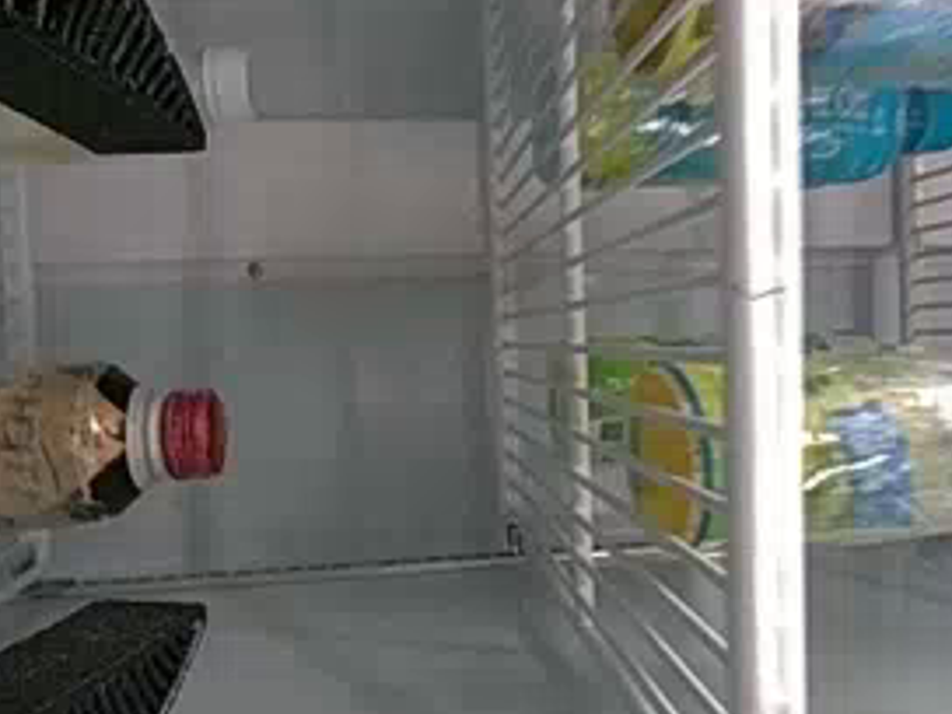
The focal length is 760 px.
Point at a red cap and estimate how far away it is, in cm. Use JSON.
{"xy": [194, 418], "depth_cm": 30.5}
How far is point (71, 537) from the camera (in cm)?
47.8
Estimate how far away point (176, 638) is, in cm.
15.0
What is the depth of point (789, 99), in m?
0.147
